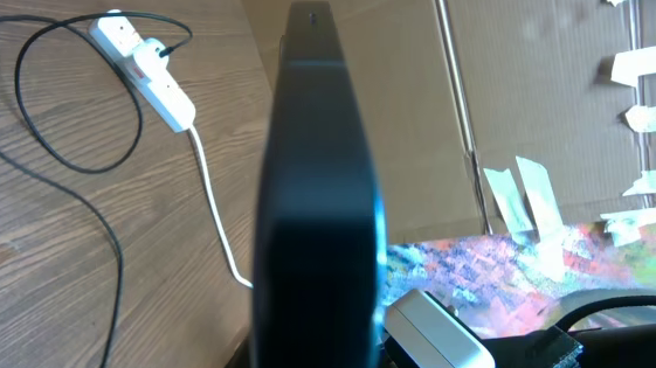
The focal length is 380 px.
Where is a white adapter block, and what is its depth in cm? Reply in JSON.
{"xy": [132, 50], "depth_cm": 54.8}
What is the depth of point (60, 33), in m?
0.499
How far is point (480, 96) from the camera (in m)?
0.846
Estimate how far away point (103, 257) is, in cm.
49.9
